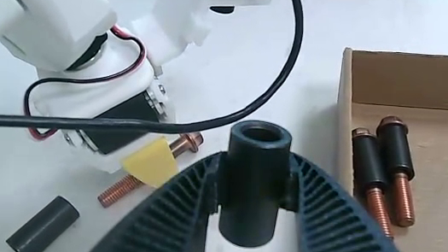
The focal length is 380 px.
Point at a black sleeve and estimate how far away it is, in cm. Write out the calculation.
Position in the image: (257, 184)
Opposite edges: (257, 120), (257, 247)
Apparent size = 247 - 120 = 127 px
Real size: about 4.4 cm
Depth = focal length * real size / apparent size = 380 * 4.4 / 127 = 13.2 cm
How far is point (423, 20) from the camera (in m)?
0.429
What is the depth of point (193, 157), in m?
0.280
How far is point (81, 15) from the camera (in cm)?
16.4
